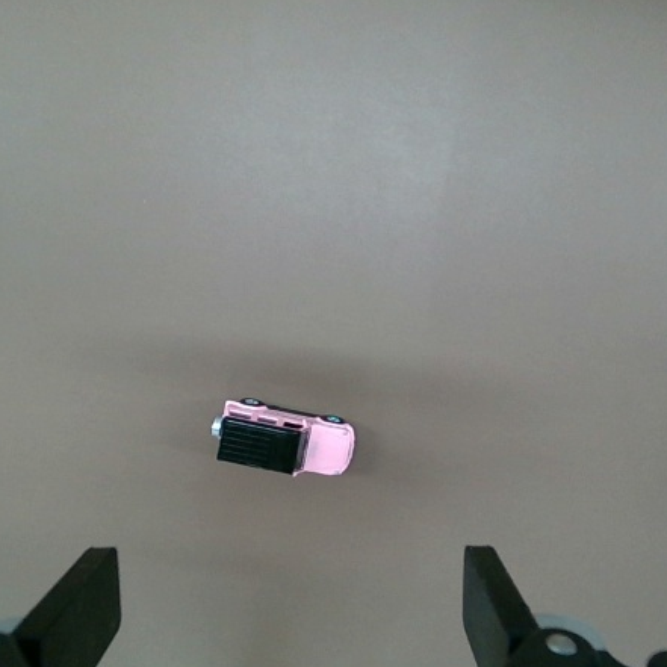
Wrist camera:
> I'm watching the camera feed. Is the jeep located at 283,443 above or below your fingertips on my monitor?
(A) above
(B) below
A
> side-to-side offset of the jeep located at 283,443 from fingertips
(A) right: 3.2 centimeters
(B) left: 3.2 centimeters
B
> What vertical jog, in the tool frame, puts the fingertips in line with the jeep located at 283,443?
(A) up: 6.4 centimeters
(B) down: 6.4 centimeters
B
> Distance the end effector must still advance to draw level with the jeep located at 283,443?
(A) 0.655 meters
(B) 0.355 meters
B
